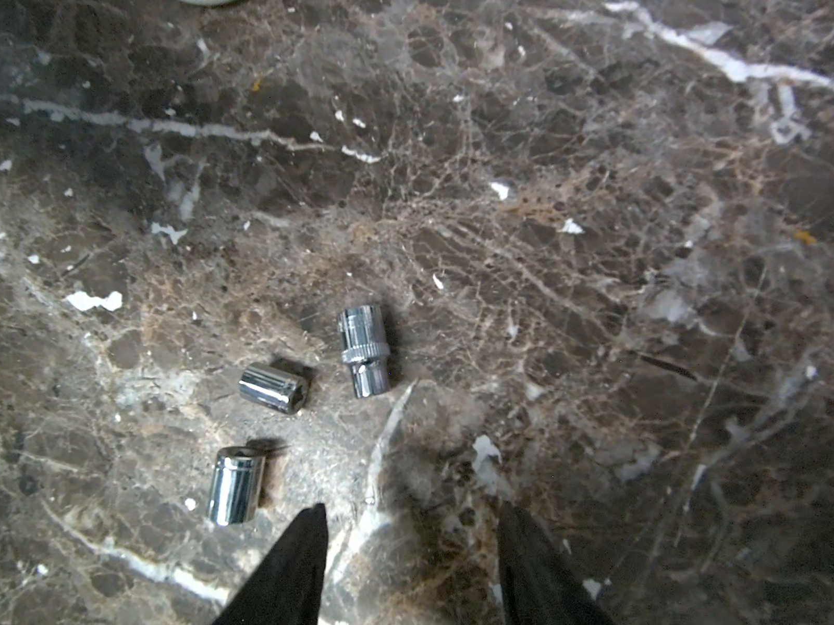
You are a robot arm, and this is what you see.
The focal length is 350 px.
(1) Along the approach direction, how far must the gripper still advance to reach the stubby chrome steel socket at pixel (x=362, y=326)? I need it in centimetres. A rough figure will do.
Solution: 4 centimetres forward.
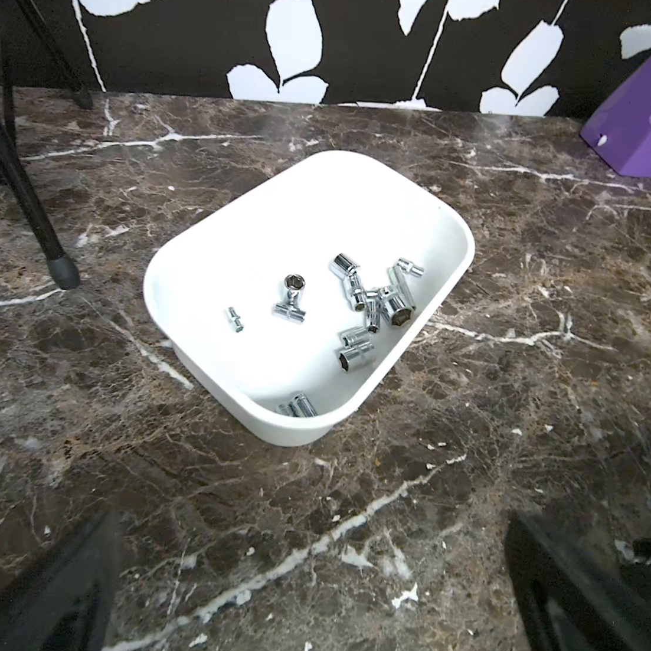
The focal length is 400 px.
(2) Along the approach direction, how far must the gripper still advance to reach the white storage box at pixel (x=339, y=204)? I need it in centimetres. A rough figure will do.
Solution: 33 centimetres forward.
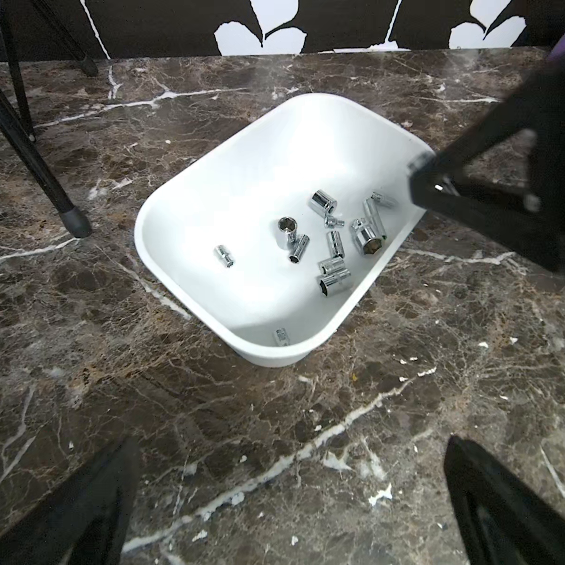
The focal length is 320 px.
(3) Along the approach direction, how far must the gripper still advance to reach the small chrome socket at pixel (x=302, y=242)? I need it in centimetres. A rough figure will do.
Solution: 21 centimetres forward.
